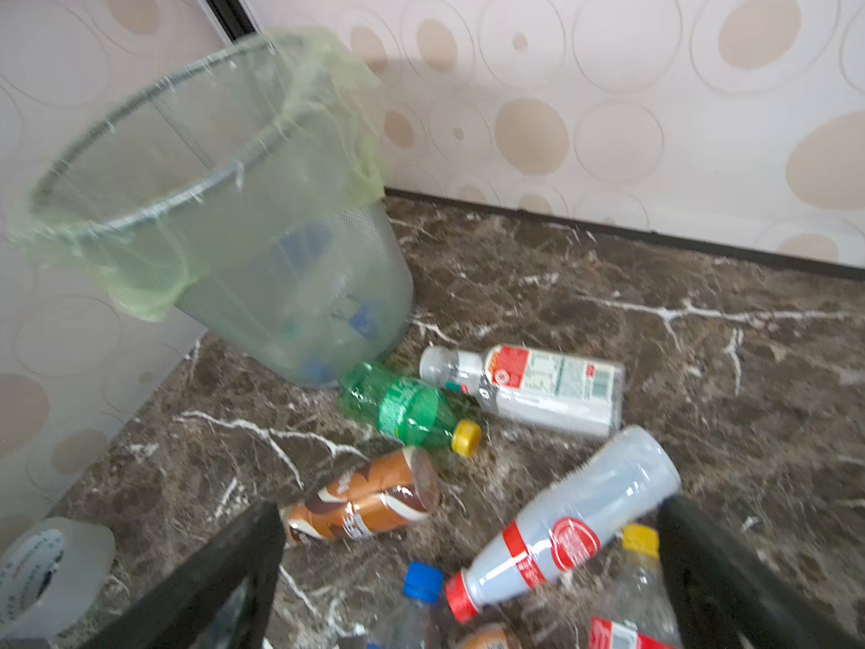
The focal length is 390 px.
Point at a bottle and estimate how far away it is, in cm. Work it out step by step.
Location: (623, 483)
Edges: (452, 612), (663, 450)
Apparent span = √((663 - 452)² + (612 - 450)²) = 266 px
True span ≈ 20.3 cm
Distance from the camera = focal length · true span / apparent span = 390 · 20.3 / 266 = 29.8 cm
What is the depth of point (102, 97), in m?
0.488
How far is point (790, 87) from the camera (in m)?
0.357
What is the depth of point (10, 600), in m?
0.393
